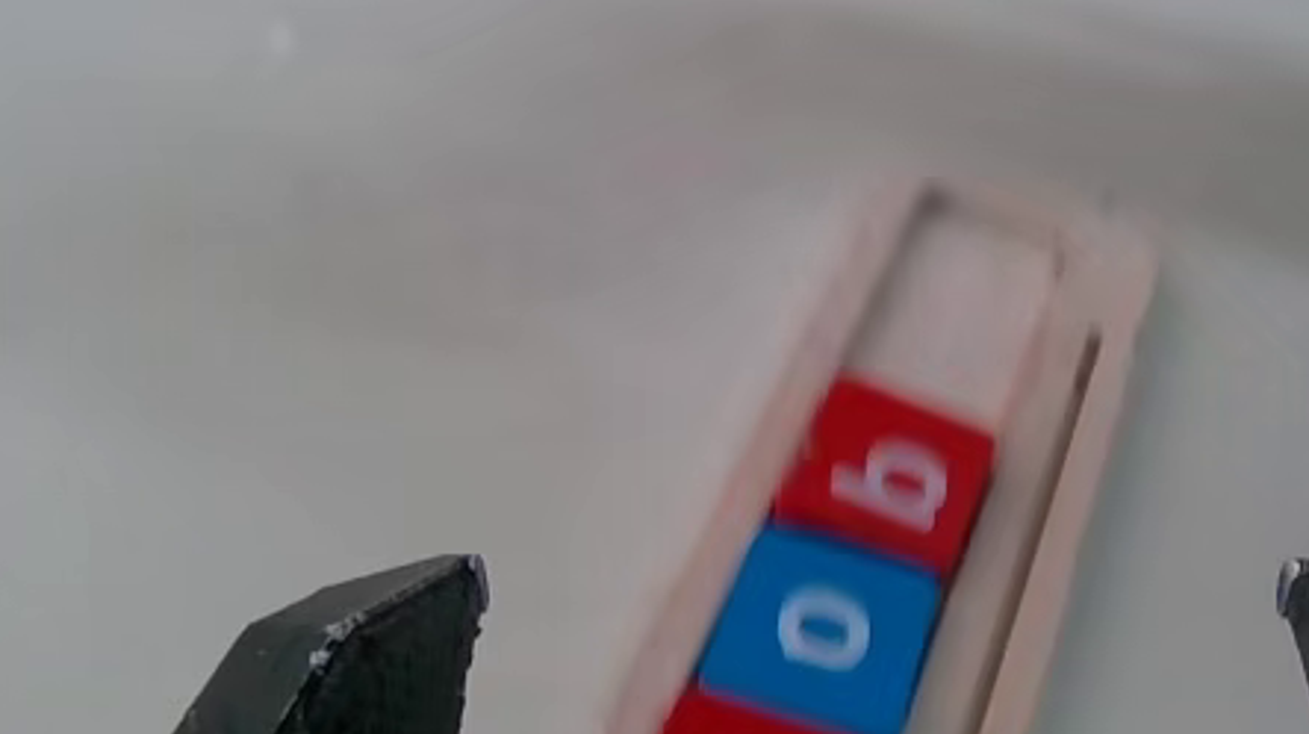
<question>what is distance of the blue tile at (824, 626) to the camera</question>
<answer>Estimated at 178 mm.</answer>
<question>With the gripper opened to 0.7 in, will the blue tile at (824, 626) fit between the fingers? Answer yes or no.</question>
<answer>No</answer>
